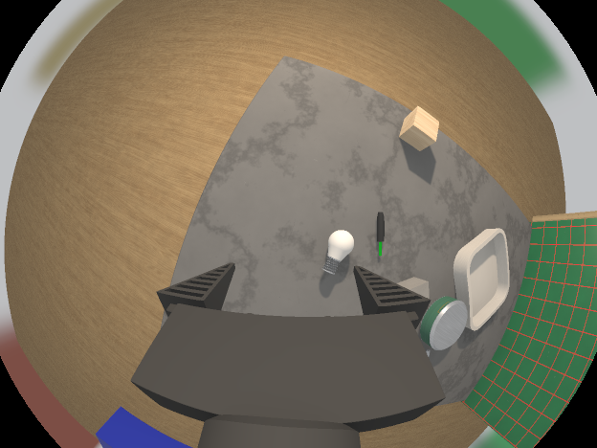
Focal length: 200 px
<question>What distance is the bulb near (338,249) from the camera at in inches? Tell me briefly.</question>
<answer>Close to 8.5 inches.</answer>
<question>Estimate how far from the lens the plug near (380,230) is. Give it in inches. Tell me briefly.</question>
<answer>Estimated at 9.4 inches.</answer>
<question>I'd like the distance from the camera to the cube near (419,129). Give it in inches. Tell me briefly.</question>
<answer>8.5 inches or so.</answer>
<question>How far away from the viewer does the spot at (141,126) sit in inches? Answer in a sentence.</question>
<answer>That's 34.8 inches.</answer>
